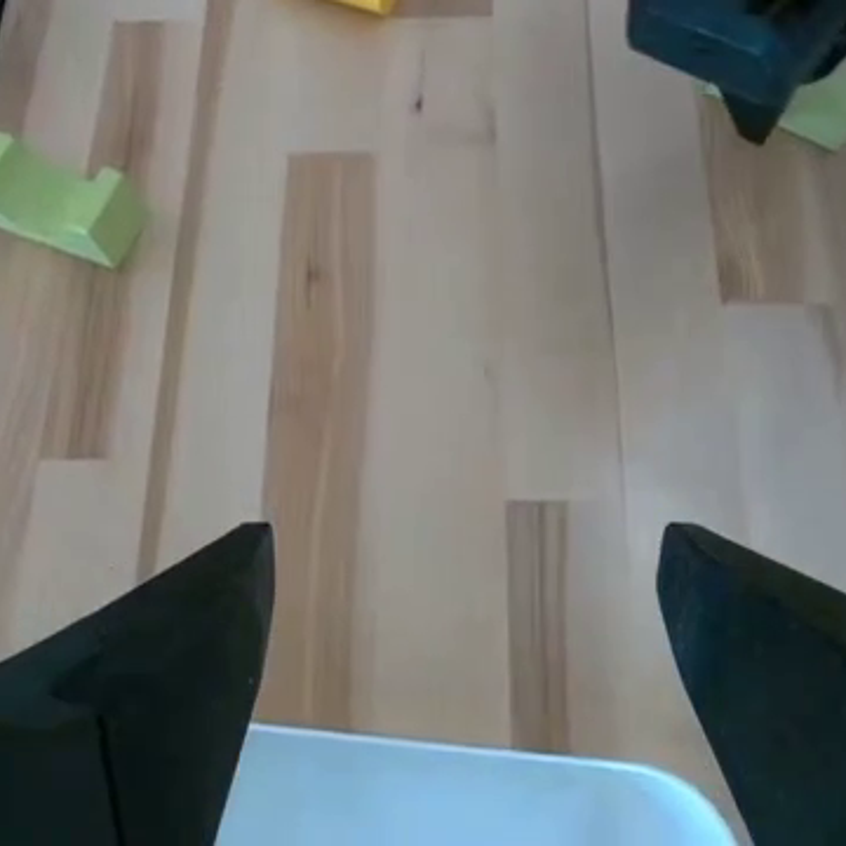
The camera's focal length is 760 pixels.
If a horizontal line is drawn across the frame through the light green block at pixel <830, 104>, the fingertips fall below it.
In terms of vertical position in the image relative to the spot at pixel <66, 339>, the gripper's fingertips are further down.
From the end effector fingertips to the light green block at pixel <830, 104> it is 32cm.
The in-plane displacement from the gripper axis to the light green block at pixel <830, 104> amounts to 17cm to the right and 7cm up.
